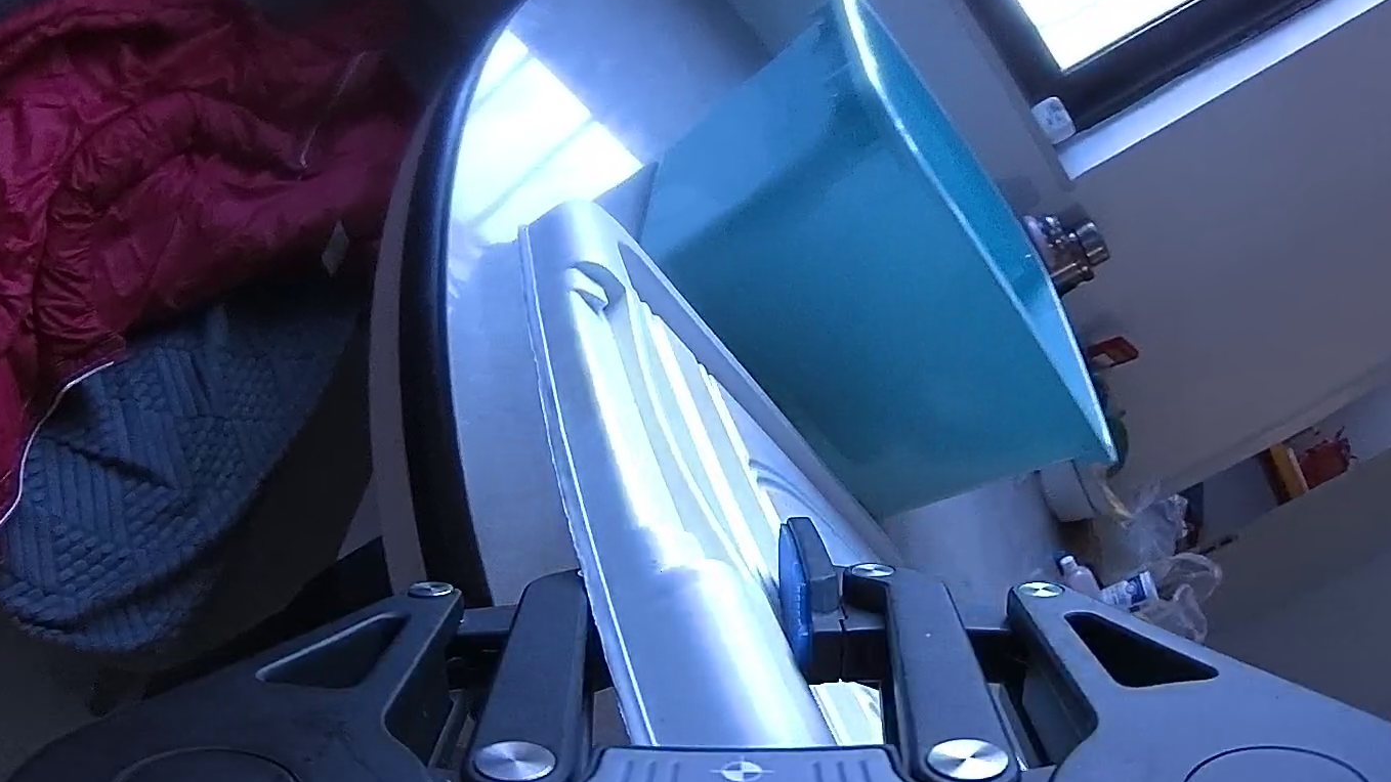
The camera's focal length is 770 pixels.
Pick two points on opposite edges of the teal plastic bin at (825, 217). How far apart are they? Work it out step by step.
Real size ≈ 32.0 cm
Opposite edges: (732, 94), (1012, 474)
Apparent size = √((1012 − 732)² + (474 − 94)²) = 472 px
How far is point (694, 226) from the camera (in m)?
0.422
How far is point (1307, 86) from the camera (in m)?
0.890
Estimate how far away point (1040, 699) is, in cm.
7.8
